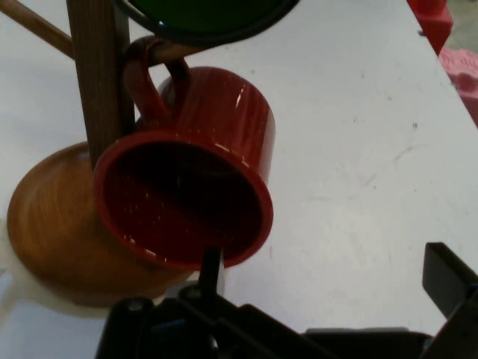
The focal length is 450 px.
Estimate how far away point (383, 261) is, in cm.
34.3
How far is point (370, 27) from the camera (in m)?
0.628
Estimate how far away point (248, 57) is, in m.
0.538
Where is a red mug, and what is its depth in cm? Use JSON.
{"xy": [181, 188], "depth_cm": 31.5}
